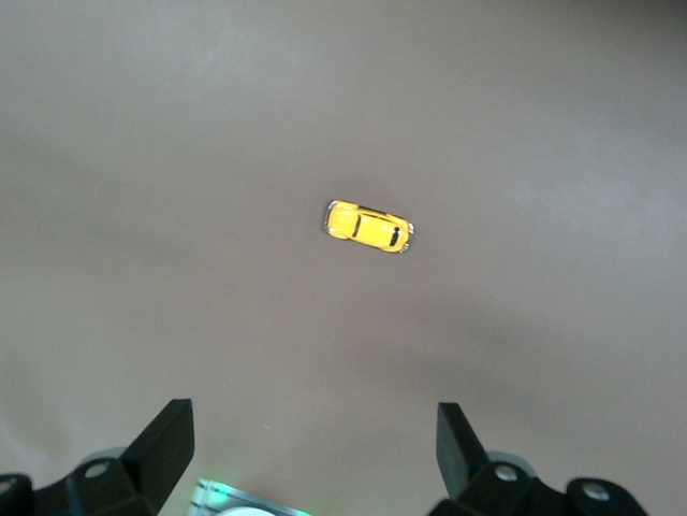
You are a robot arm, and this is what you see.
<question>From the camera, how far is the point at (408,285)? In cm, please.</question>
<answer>56.9</answer>
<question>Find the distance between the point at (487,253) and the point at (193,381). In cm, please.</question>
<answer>45.9</answer>
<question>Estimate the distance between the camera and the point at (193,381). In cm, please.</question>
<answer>61.2</answer>
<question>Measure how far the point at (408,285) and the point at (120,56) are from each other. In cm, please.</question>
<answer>47.2</answer>
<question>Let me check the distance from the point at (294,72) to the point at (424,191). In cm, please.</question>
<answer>22.2</answer>
